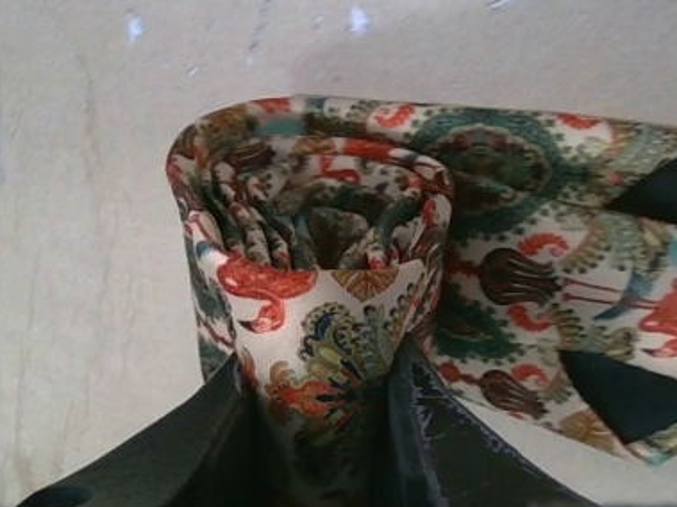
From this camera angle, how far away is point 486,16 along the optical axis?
167mm

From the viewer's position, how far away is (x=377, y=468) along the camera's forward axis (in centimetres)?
11.9

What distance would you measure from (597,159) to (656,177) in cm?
1.2

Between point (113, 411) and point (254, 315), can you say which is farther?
point (113, 411)

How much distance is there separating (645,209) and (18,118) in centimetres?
19.6

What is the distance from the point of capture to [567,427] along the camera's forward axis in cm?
18.5

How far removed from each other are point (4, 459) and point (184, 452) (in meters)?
0.276

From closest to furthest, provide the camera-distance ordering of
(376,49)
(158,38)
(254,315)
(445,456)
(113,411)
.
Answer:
(445,456) → (254,315) → (376,49) → (158,38) → (113,411)

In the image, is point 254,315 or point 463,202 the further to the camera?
point 463,202

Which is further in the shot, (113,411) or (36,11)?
(113,411)

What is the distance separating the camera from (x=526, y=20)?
163mm

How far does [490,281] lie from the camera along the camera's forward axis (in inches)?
6.61

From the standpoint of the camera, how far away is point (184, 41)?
0.686ft

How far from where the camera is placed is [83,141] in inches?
9.52

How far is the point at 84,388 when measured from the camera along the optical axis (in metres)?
0.286

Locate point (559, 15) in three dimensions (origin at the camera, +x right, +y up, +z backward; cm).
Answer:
(4.7, 5.1, -15.9)

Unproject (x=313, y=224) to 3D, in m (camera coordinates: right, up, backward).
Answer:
(-0.005, 0.006, -0.152)

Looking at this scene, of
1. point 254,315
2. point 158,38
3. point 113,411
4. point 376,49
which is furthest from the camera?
point 113,411

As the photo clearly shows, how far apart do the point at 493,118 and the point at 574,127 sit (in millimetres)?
18

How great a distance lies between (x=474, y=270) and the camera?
0.168 metres

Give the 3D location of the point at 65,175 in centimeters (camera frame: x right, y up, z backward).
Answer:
(-8.8, 2.5, -25.1)

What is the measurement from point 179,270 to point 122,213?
0.026 metres

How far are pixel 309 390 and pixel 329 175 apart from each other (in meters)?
0.060
